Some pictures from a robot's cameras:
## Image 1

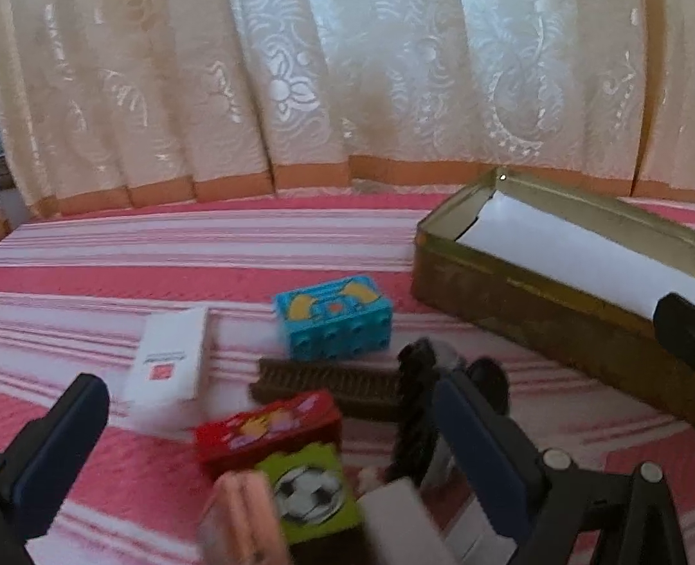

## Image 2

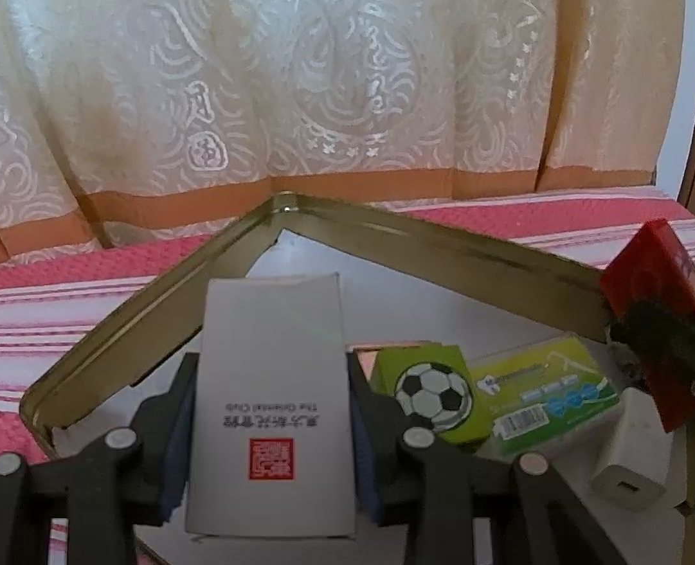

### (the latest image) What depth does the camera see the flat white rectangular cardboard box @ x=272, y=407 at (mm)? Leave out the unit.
94

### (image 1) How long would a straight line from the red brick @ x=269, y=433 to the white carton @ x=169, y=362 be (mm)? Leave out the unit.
76

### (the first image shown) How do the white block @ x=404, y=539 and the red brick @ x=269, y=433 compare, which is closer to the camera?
white block

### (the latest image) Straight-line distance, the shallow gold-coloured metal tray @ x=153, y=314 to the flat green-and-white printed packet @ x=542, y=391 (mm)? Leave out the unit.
179

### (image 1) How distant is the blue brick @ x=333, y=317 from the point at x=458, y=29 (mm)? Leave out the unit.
327

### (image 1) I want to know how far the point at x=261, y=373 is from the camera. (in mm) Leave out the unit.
210

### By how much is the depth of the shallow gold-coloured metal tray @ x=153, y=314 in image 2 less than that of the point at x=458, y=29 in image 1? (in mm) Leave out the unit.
165

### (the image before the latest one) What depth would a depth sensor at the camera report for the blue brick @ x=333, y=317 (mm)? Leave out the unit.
218

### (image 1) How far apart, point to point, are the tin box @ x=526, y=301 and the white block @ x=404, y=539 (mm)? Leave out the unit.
159

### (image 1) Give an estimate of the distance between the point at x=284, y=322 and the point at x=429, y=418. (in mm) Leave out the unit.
97

